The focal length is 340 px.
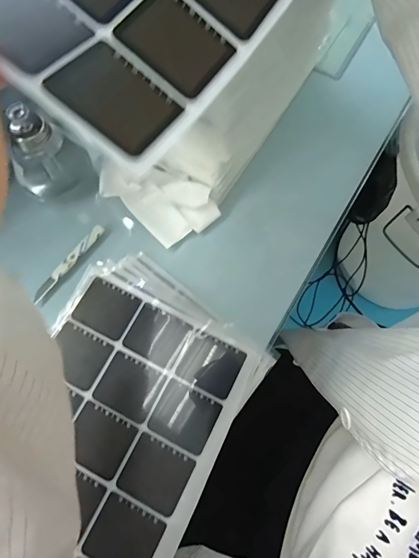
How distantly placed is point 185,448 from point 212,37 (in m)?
0.313

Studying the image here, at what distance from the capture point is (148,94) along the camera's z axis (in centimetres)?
18.2

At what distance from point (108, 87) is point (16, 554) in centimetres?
21.1

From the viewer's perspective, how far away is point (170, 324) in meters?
0.340

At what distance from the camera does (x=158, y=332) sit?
338 millimetres

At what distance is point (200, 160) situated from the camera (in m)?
0.343

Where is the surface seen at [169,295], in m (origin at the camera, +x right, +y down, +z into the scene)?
(-0.042, 0.018, 0.358)

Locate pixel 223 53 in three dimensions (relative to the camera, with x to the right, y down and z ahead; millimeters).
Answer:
(8, -132, 199)

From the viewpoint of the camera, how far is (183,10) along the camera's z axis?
0.195 m

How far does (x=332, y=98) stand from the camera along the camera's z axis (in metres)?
0.475

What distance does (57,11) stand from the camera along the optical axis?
172 mm

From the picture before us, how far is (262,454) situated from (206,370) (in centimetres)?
19.4

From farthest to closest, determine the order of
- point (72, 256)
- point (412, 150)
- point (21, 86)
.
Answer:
point (412, 150), point (72, 256), point (21, 86)

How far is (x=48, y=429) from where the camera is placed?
0.167 m

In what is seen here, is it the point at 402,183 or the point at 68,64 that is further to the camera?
the point at 402,183

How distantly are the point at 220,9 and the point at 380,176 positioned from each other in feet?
2.058

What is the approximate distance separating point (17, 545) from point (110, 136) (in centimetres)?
18.1

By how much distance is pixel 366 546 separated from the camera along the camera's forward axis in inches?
8.92

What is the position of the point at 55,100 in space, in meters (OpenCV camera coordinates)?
(-0.072, -0.084, 0.160)

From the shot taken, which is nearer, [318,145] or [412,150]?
[318,145]

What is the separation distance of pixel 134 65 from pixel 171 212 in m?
0.207

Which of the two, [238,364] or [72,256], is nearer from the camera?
[238,364]

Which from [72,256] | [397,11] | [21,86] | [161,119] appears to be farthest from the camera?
[72,256]
